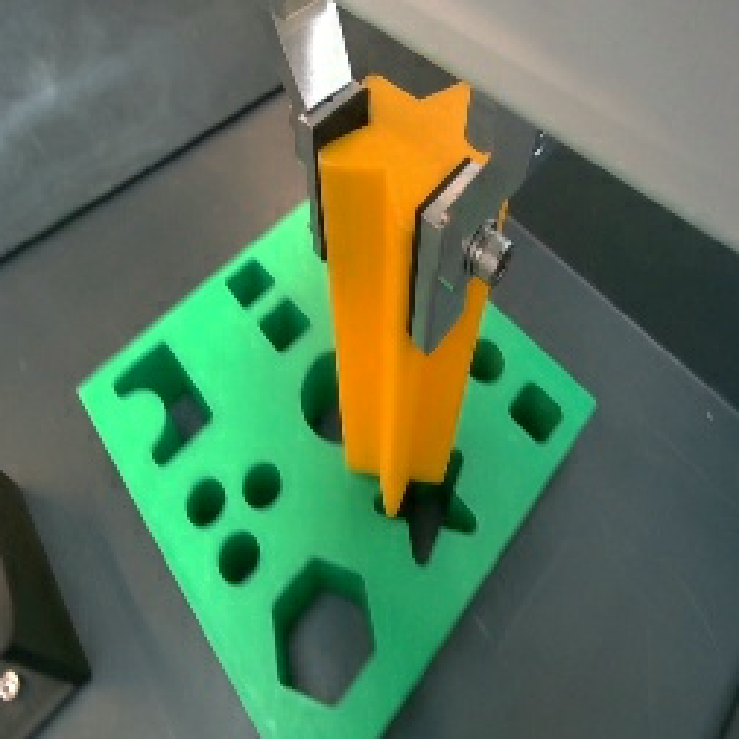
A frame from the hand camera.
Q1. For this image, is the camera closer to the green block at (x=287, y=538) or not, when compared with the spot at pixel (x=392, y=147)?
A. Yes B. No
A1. B. No

